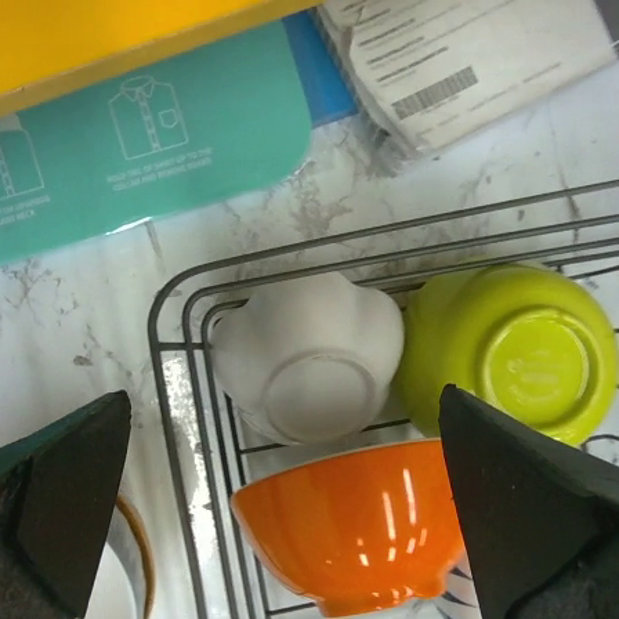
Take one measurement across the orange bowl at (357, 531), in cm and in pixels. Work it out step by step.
Physical size ≈ 6.3 cm
Opposite edges: (332, 458), (367, 611)
Apparent size = sqrt((367 - 332)^2 + (611 - 458)^2) = 157 px
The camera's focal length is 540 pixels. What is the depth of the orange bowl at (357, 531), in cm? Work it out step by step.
Depth = focal length * physical size / apparent size = 540 * 6.3 / 157 = 21.7 cm
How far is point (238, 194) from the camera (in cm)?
30.0
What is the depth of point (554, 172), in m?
0.318
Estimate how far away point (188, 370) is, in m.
0.311
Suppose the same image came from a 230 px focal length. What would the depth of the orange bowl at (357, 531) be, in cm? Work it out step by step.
Depth = focal length * physical size / apparent size = 230 * 6.3 / 157 = 9.2 cm
